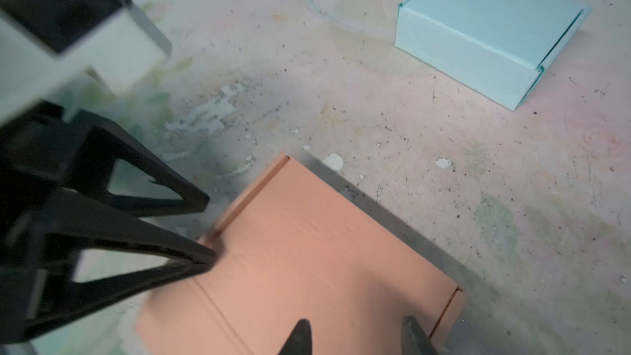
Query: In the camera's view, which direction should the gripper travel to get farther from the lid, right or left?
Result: left
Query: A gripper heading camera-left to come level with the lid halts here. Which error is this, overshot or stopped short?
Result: overshot
